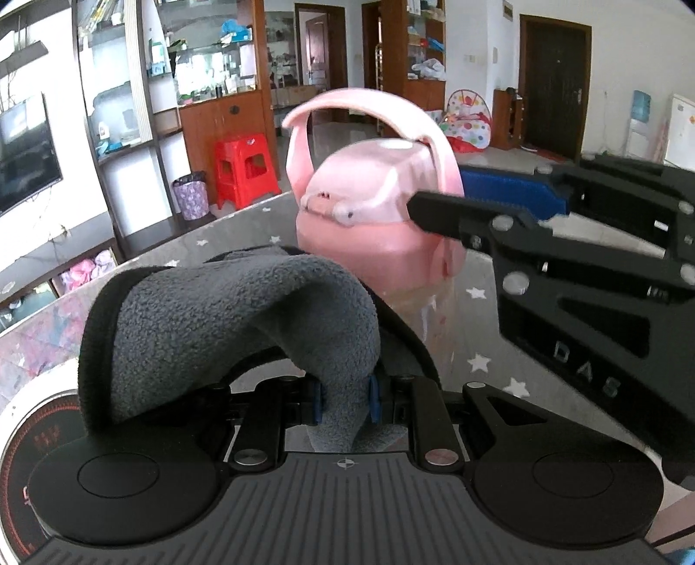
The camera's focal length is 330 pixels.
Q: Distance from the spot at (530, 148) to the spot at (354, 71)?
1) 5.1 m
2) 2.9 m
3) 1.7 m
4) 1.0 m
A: 2)
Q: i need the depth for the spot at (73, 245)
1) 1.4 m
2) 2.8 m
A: 1)
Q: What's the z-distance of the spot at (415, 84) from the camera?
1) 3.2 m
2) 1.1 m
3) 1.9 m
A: 1)
